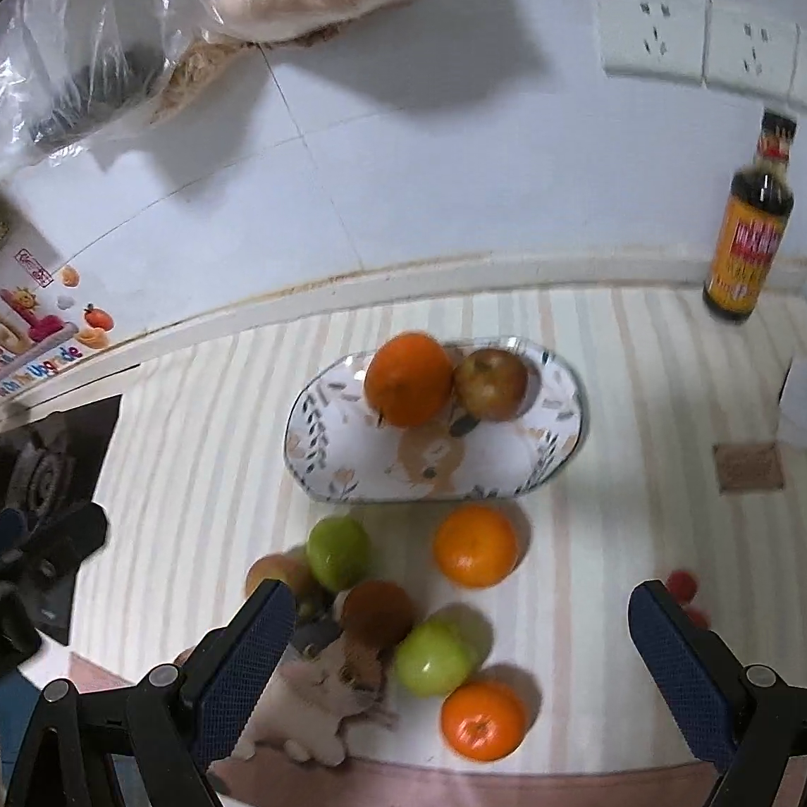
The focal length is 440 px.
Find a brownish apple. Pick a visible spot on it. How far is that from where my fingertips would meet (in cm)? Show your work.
Where the fingertips would meet: at (464, 584), depth: about 12.9 cm
Brownish apple: at (492, 384), depth: about 34.4 cm
Ahead = object depth - fingertip depth = 34.4 - 12.9 = 21.5 cm
Right of the fingertips: about 2.4 cm
Down from the fingertips: about -9.9 cm
Distance = sqrt(ahead^2 + right^2 + down^2) = sqrt(21.5^2 + 2.4^2 + (-9.9)^2) = 23.8 cm
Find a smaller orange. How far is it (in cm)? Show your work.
Position in the image: (476, 546)
Edges: (433, 546), (517, 546)
Apparent size = 517 - 433 = 84 px
Real size: about 6.1 cm
Depth = focal length * real size / apparent size = 440 * 6.1 / 84 = 32.0 cm
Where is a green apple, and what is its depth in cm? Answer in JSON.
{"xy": [338, 551], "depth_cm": 32.7}
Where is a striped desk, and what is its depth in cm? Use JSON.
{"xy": [640, 407], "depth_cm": 37.9}
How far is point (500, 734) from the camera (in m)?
0.25
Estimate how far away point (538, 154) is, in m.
0.32
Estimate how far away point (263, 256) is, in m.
0.42
